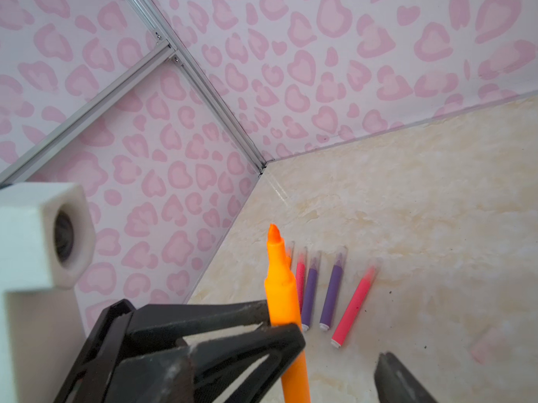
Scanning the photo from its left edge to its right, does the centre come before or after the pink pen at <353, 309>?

before

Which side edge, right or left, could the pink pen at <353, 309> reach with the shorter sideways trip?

right

